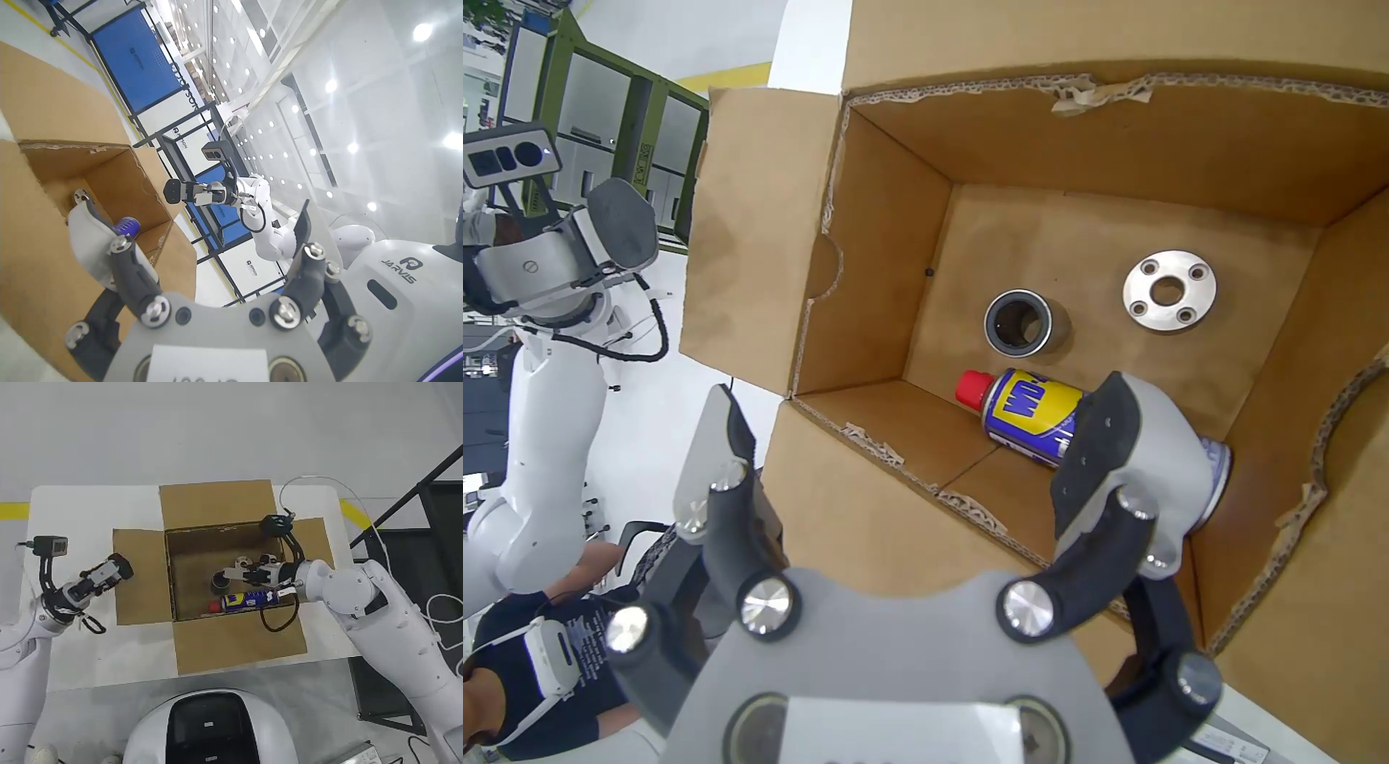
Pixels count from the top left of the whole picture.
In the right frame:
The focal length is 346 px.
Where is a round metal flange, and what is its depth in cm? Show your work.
Pixel: (1167, 290)
Endpoints: (1169, 250), (1169, 330)
Size in pixels = 330 - 250 = 80 px
Physical size ≈ 5.7 cm
Depth = focal length × physical size / size in pixels = 346 × 5.7 / 80 = 24.7 cm
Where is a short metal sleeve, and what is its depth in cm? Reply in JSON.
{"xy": [1023, 323], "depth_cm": 29.3}
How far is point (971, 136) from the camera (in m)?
0.239
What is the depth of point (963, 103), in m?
0.197
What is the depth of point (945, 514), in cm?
20.1
